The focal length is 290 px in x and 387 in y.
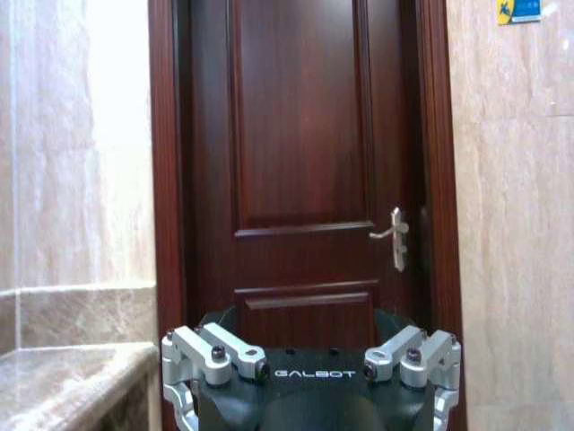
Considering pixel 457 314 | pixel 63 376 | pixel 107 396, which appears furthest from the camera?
pixel 457 314

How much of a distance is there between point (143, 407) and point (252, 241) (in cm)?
44.7

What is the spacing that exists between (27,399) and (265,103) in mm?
781

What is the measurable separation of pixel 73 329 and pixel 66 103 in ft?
1.593

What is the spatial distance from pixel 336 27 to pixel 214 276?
28.21 inches

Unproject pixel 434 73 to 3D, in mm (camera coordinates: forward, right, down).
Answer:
(825, 408, -310)

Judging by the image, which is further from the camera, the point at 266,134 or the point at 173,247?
the point at 266,134

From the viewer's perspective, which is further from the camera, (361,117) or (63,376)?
(361,117)

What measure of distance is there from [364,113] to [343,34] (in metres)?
0.205

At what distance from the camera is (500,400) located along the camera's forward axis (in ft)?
2.650

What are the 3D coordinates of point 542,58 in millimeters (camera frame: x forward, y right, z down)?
(841, 728, -347)

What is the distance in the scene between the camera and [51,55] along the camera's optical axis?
846 millimetres

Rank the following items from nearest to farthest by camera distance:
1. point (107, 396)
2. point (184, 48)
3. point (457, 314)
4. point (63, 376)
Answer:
point (107, 396) → point (63, 376) → point (457, 314) → point (184, 48)

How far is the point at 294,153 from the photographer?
0.934 m

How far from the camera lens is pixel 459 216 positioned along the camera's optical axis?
826mm

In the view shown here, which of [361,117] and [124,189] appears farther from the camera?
[361,117]

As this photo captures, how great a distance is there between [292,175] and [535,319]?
0.761m

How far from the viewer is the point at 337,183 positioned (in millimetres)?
932

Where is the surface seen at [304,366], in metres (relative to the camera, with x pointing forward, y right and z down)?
(0.135, 0.006, 0.051)

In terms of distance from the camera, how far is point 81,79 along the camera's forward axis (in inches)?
33.34

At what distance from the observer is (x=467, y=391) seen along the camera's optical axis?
809 millimetres

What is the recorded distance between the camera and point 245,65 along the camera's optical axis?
3.081 ft

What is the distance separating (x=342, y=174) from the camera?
3.061 ft
